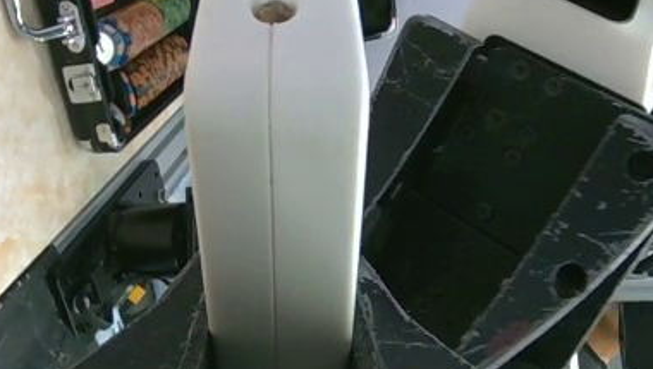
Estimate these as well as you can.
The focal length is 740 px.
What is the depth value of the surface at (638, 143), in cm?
18.9 cm.
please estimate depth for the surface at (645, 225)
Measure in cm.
18.6 cm.
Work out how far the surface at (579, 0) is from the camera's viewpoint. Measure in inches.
8.2 in.
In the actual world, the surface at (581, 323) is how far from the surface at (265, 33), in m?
0.151 m.
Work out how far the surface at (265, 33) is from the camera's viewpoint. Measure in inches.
3.2 in.
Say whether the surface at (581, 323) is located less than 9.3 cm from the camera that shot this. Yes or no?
No.
